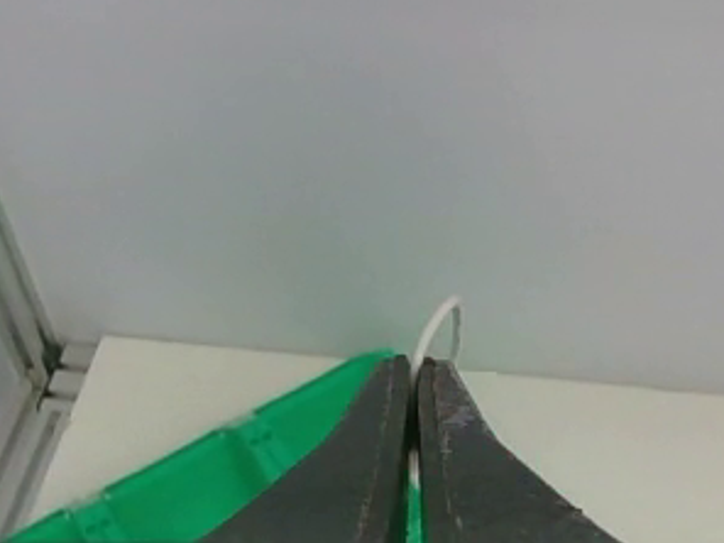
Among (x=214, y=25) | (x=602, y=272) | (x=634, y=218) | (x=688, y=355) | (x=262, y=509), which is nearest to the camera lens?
(x=262, y=509)

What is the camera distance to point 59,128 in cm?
68.1

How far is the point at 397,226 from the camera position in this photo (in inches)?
27.70

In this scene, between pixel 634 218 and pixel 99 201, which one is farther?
pixel 99 201

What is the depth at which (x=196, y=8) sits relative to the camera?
1.938 feet

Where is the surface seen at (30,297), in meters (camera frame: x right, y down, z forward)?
(-0.276, 0.021, 0.820)

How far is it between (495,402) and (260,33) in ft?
1.211

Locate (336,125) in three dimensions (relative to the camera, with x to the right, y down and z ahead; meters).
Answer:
(-0.016, -0.097, 0.642)

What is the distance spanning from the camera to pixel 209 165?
2.253 ft

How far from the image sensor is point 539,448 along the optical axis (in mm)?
755

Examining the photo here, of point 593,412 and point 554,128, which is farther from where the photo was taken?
point 593,412

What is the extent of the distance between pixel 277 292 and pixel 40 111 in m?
0.225

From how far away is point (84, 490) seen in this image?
0.754 metres

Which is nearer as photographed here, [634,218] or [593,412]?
[634,218]

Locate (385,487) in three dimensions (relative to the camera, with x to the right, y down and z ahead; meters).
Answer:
(0.002, 0.021, 0.094)

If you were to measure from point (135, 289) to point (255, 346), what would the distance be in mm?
111

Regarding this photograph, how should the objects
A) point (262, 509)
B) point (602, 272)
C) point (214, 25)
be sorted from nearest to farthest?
point (262, 509) < point (214, 25) < point (602, 272)

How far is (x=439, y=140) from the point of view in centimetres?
63.8

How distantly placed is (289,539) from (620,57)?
538 mm

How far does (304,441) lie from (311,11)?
13.37 inches

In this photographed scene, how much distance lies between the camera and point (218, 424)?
790mm

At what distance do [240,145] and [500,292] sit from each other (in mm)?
228

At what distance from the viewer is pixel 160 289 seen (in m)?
0.800
